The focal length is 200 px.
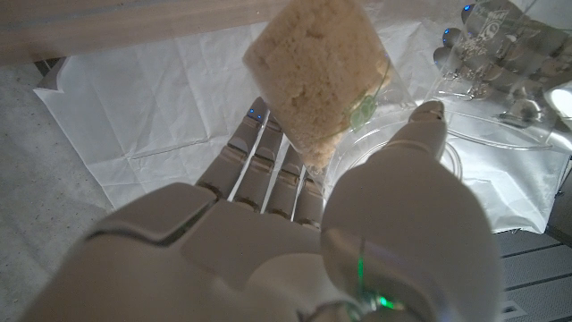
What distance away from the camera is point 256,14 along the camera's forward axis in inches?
17.00

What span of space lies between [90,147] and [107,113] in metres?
0.12

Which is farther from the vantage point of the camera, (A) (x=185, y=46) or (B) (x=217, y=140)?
(B) (x=217, y=140)

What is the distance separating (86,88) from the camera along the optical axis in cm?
54.3

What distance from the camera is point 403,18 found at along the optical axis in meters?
0.53

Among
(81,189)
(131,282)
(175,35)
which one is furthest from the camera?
(81,189)

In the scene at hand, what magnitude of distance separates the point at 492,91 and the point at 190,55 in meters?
0.61

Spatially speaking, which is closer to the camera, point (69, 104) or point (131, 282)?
point (131, 282)

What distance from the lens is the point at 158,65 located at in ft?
1.76

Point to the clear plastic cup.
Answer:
(318, 76)

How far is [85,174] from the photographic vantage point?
0.63 m

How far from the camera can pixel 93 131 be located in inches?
22.91

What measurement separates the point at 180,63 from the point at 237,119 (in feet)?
0.65

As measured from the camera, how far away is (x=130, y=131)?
59.4 centimetres

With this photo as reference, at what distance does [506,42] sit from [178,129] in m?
0.68

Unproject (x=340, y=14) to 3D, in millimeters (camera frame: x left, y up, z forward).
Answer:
(-20, 57, 80)

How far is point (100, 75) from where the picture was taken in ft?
1.75

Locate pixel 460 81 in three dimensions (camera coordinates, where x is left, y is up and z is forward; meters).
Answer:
(-0.169, 0.079, 0.196)
